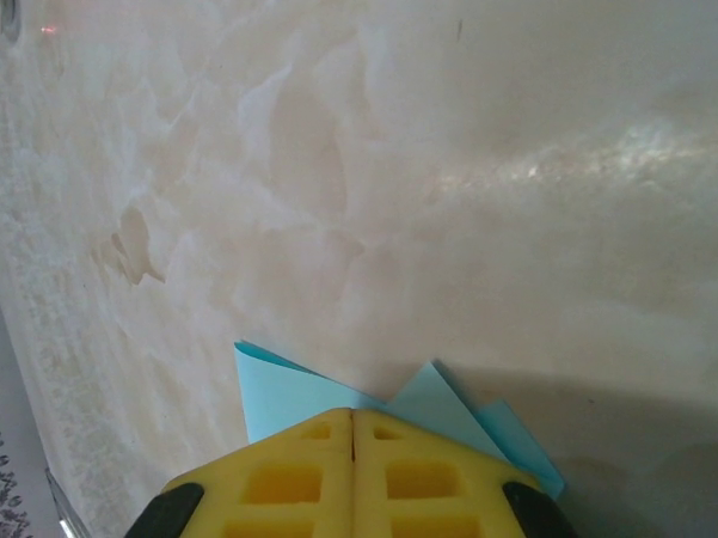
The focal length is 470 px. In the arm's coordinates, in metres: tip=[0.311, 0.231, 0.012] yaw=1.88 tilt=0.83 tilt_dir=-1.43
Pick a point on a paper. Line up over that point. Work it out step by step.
Paper: at (283, 393)
Spot straight below the gripper: (360, 428)
Gap right in the picture ≈ -0.024 m
Gap up in the picture ≈ -0.004 m
Picture right, in the arm's axes = (cos(yaw), sin(yaw)) = (cos(1.88), sin(1.88)) = (-0.304, 0.953)
Picture up, in the arm's axes = (-sin(yaw), cos(yaw)) = (-0.953, -0.304)
Move = gap right · picture right + gap up · picture up = -0.024 · (-0.304, 0.953) + (-0.004) · (-0.953, -0.304) = (0.011, -0.022) m
Goal = tip + move = (0.311, 0.231) + (0.011, -0.022) = (0.322, 0.209) m
Distance to move = √(0.011² + (-0.022)²) = 0.025 m
Lined up already (within 0.02 m)? 0.025 ≥ 0.02, so no
